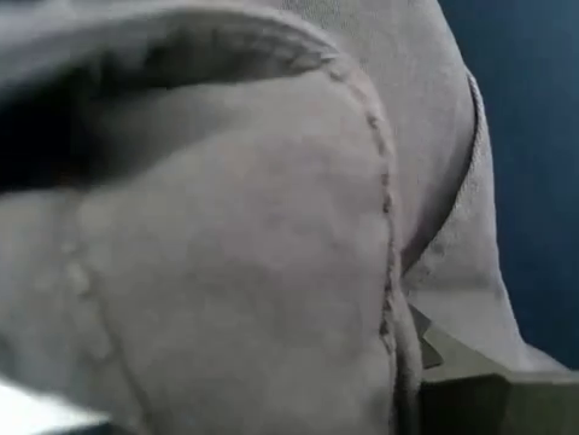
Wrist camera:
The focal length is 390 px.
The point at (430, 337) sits 7 centimeters from the camera.
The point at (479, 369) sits 6 centimeters from the camera.
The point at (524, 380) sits 3 centimeters from the camera.
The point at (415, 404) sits 6 centimeters from the camera.
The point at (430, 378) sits 5 centimeters from the camera.
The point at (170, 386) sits 3 centimeters from the camera.
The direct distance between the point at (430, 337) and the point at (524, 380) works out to 3 centimeters.
